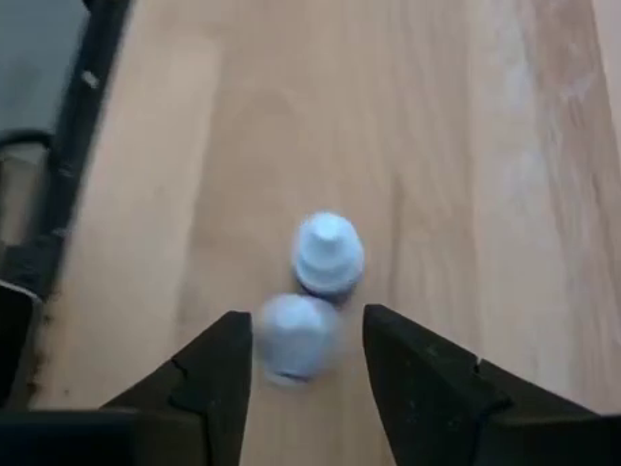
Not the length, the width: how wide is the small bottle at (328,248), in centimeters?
1.8 cm.
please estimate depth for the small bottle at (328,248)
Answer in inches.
3.9 in.
